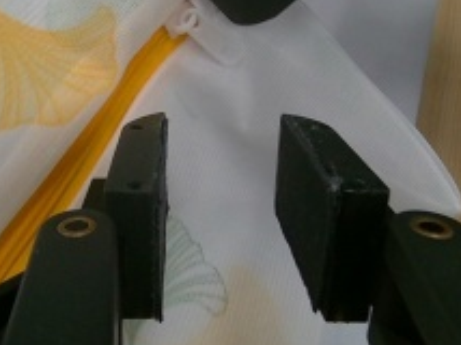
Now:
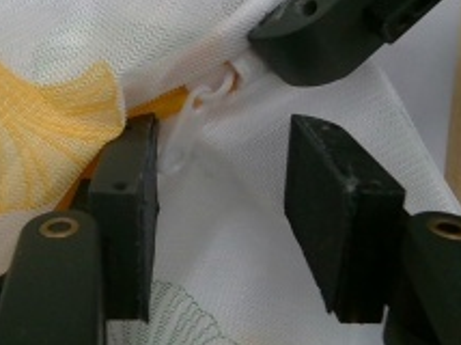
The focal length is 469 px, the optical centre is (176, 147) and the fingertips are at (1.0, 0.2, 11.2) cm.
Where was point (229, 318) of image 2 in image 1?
[214, 248]
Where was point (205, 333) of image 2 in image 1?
[191, 258]
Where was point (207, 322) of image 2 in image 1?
[194, 249]
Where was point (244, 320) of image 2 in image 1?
[227, 252]
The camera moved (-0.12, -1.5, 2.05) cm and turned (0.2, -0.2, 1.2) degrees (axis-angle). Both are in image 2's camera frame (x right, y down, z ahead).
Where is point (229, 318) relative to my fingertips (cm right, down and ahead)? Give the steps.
Same point in image 1: (214, 248)
Lens distortion: small
With the camera's turn undone = (214, 248) rotated by (-0.2, 0.2, -1.2) degrees = (218, 249)
Disparity in y = 249 − 318 = -69 px
Pixels from centre = 249 − 147 = 102 px
Depth = (focal length × move down − pixels from centre × move ahead) ÷ disparity = (469 × (-1.5) − 102 × 2.05) ÷ (-69) = (-703.5 − 209.1) ÷ (-69) = -912.6 ÷ (-69) = 13.2 cm
Right of the camera = (x − centre x) × depth ÷ focal length = (229 − 176) × 13.2 ÷ 469 = 1.5 cm
Down from the camera = (y − centre y) × depth ÷ focal length = (318 − 147) × 13.2 ÷ 469 = 4.8 cm
Offset = (right, down, depth) − fingertips = (1.5, 4.8, 13.2) − (1.0, 0.2, 11.2) = (0.5, 4.6, 2.0) cm
If I closed now, would that point be between the fingertips? no
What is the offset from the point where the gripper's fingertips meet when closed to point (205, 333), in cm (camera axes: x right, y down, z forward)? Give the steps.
Same point in image 1: (191, 258)
Lens distortion: small
With the camera's turn undone = (191, 258) rotated by (-0.2, 0.2, -1.2) degrees = (195, 259)
Disparity in y = 259 − 333 = -74 px
Pixels from centre = 259 − 147 = 112 px
Depth = (focal length × move down − pixels from centre × move ahead) ÷ disparity = (469 × (-1.5) − 112 × 2.05) ÷ (-74) = (-703.5 − 229.6) ÷ (-74) = -933.1 ÷ (-74) = 12.6 cm
Right of the camera = (x − centre x) × depth ÷ focal length = (205 − 176) × 12.6 ÷ 469 = 0.8 cm
Down from the camera = (y − centre y) × depth ÷ focal length = (333 − 147) × 12.6 ÷ 469 = 5.0 cm
Offset = (right, down, depth) − fingertips = (0.8, 5.0, 12.6) − (1.0, 0.2, 11.2) = (-0.2, 4.8, 1.4) cm
If I closed now, would that point be between the fingertips? no
